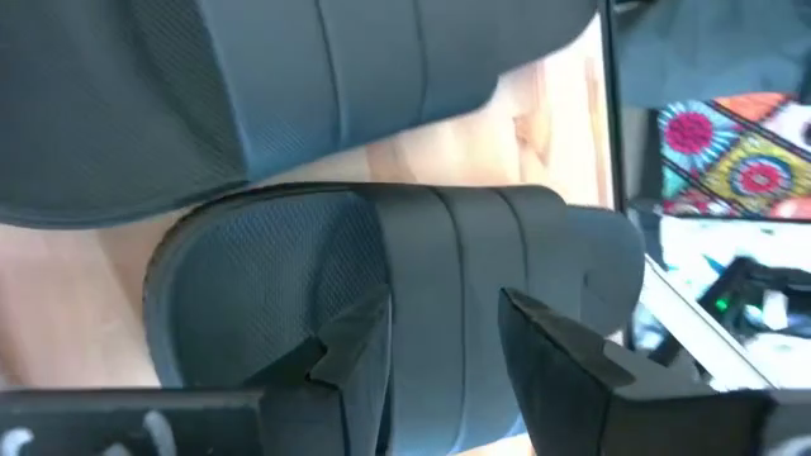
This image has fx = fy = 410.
| the strap located at (x=418, y=291) depth value | 11.8 cm. |
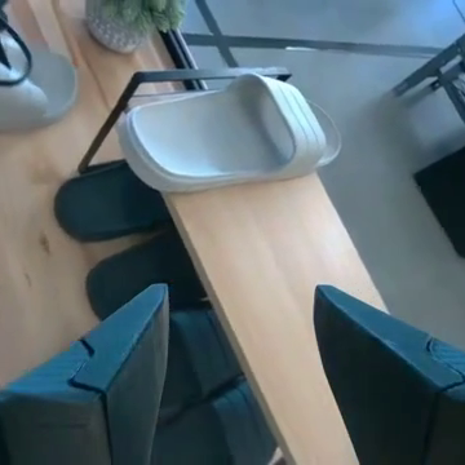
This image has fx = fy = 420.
| the white slide depth value | 39.1 cm. |
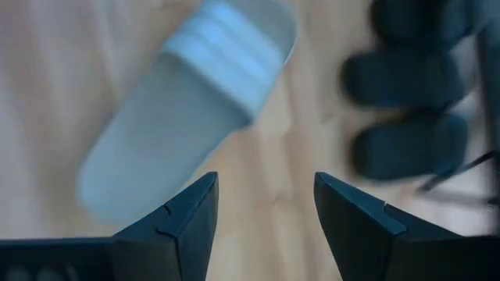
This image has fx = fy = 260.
| the slide depth value | 25.1 cm. |
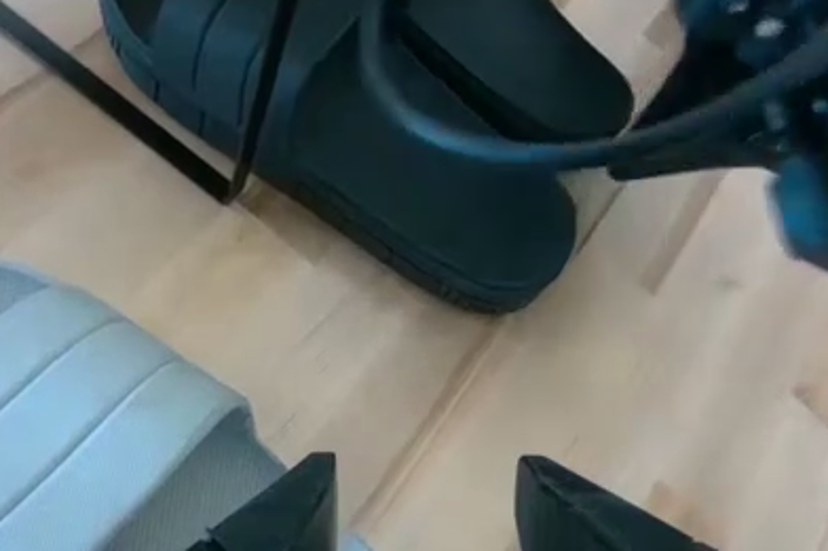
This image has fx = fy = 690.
| the grey slide located at (x=5, y=463) depth value | 18.1 cm. |
